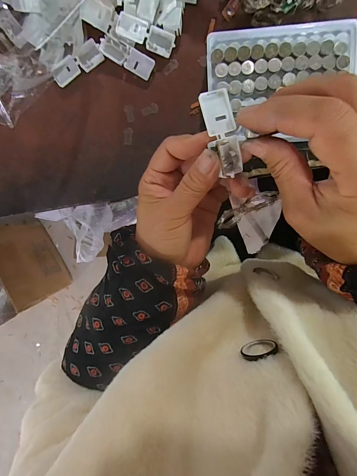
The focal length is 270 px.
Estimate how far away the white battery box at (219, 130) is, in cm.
18.5
